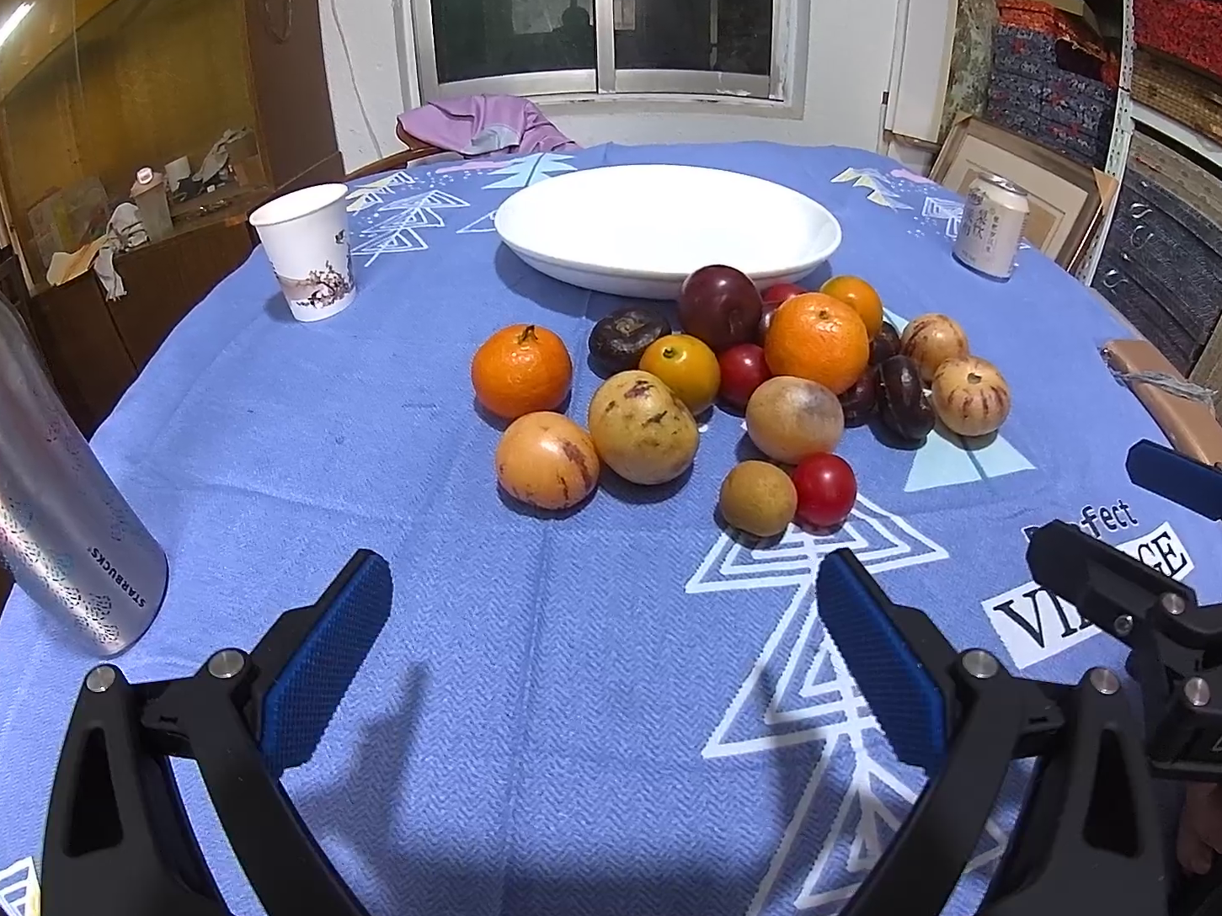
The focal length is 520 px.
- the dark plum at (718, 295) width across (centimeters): 4.0
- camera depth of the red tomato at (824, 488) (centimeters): 17.8
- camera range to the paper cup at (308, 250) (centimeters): 29.1
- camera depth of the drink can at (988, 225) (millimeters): 346
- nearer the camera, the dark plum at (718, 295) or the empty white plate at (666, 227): dark plum
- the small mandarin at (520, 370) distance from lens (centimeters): 22.0
